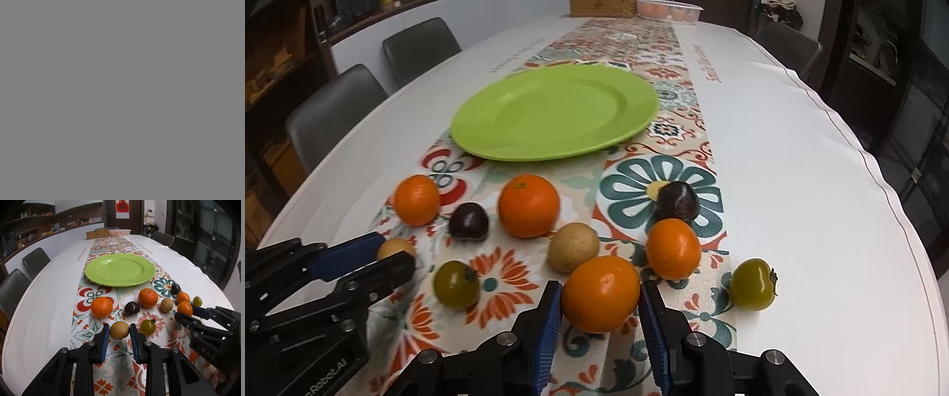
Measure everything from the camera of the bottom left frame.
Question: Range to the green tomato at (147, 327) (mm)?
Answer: Roughly 132 mm from the viewpoint.

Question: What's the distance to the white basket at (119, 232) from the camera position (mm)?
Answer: 823 mm.

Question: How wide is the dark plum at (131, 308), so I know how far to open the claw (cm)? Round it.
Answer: That'd be about 3 cm.

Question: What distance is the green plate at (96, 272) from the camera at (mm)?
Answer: Close to 264 mm.

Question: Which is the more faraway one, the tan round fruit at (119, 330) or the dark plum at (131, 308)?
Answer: The more distant is the dark plum.

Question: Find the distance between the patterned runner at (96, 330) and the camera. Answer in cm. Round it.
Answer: It's roughly 16 cm from the lens.

